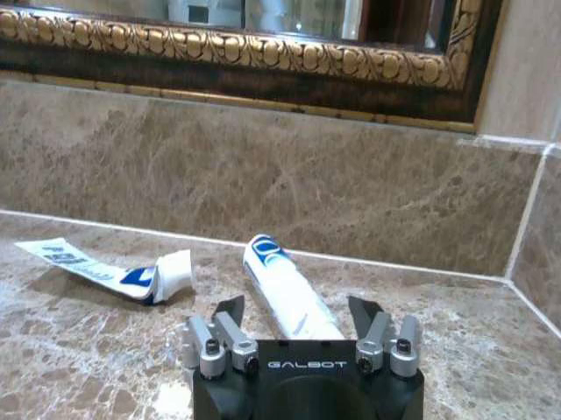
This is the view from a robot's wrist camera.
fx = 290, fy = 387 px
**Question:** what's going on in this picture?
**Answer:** a black robot gripper is over a brown marble counter with a white and blue tube in front of it, a flattened, curled-up one to the left, and a gold-framed mirror on the wall behind.

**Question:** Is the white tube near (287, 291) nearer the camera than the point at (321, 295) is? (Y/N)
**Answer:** Y

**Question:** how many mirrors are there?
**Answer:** just one

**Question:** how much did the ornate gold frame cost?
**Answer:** can't tell from the photo

